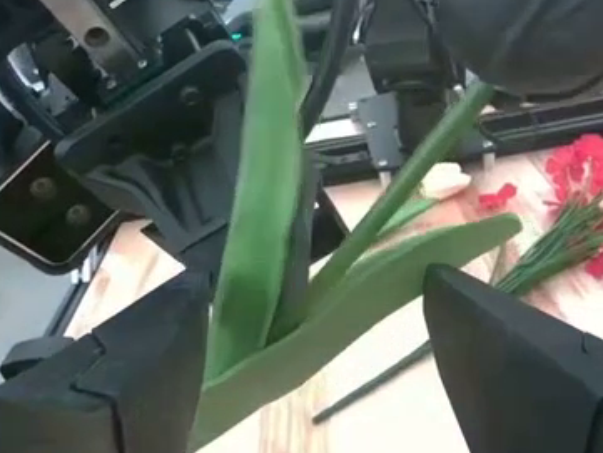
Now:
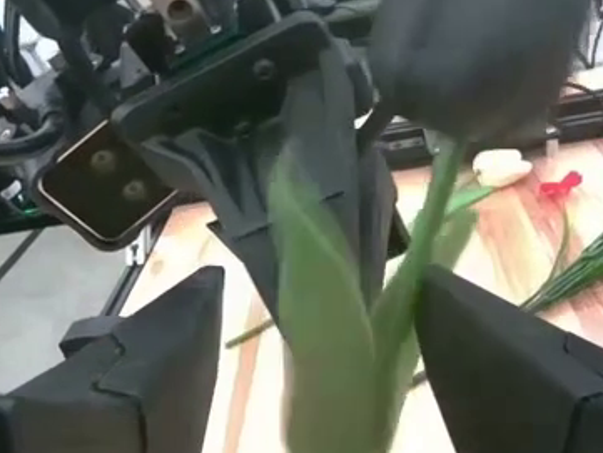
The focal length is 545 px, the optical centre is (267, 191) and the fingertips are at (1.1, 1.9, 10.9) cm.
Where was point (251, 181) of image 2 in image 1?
[190, 199]
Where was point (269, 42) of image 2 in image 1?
[192, 70]
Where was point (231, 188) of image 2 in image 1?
[173, 207]
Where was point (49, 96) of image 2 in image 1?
out of view
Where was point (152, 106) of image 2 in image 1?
[93, 139]
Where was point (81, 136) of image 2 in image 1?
[18, 165]
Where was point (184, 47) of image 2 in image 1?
[115, 82]
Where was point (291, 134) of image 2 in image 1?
[223, 153]
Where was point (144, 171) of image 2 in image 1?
[86, 196]
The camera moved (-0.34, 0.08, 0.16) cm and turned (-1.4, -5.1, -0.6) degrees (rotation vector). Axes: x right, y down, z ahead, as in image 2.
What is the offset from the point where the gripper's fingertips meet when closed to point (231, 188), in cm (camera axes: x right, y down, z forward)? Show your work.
In image 1: (173, 207)
Lens distortion: small
With the camera's turn undone = (173, 207) rotated by (1.4, 5.1, 0.6) degrees = (222, 193)
Parallax in x = 222 - 231 = -9 px, too small to triangulate
Depth by eye ≈ 13.3 cm
Right of the camera = (x - centre x) * depth / focal length = (231 - 267) * 13.3 / 545 = -0.9 cm
Down from the camera = (y - centre y) * depth / focal length = (188 - 191) * 13.3 / 545 = -0.1 cm
From the fingertips = (right, down, depth) - fingertips = (-0.9, -0.1, 13.3) - (1.1, 1.9, 10.9) = (-2.0, -2.0, 2.4) cm
If I closed now, would that point be between the fingertips? no
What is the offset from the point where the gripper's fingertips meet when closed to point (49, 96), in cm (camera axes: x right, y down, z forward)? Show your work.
In image 1: out of view, so can't triangulate
Depth by eye ≈ 17.2 cm
Right of the camera = (x - centre x) * depth / focal length = (49 - 267) * 17.2 / 545 = -6.9 cm
Down from the camera = (y - centre y) * depth / focal length = (96 - 191) * 17.2 / 545 = -3.0 cm
From the fingertips = (right, down, depth) - fingertips = (-6.9, -3.0, 17.2) - (1.1, 1.9, 10.9) = (-8.0, -4.9, 6.3) cm
If I closed now, would that point be between the fingertips? no
